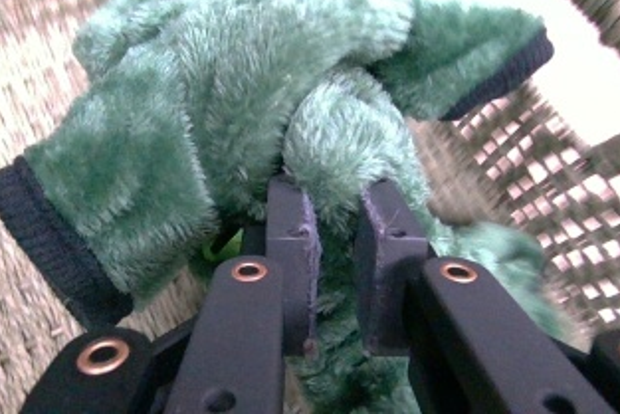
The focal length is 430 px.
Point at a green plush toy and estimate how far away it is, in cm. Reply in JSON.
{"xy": [262, 56], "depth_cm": 9.6}
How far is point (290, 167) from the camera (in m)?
0.097
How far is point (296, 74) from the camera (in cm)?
9.6
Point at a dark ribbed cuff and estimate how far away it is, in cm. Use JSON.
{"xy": [52, 242], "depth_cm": 9.5}
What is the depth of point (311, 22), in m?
0.096
